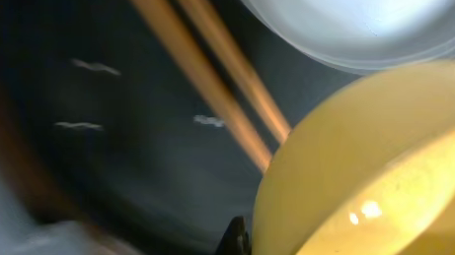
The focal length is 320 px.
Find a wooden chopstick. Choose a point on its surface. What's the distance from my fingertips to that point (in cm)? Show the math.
Where the fingertips would meet: pixel (253, 233), depth ≈ 9.5 cm
Wooden chopstick: pixel (153, 15), depth ≈ 18.1 cm
Ahead = object depth − fingertip depth = 18.1 − 9.5 = 8.6 cm
Right of the fingertips ≈ -5.7 cm
Down from the fingertips ≈ -9.3 cm
Distance = √(ahead² + right² + down²) = √(8.6² + (-5.7)² + (-9.3)²) = 13.9 cm
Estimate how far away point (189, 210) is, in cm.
22.3
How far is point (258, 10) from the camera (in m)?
0.18
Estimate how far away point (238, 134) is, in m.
0.21
